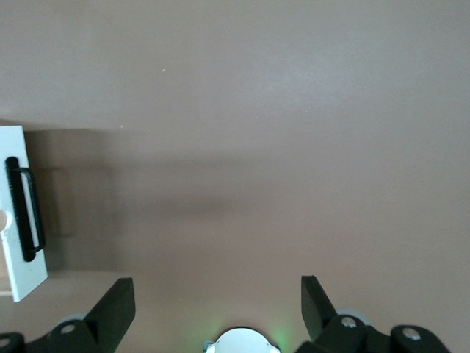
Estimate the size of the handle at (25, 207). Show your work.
Physical size ≈ 19.3 cm
Opposite edges: (17, 160), (35, 256)
Apparent size = √((35 - 17)² + (256 - 160)²) = 98 px
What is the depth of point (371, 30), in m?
0.548
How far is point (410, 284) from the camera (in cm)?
65.9
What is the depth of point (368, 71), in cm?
56.5
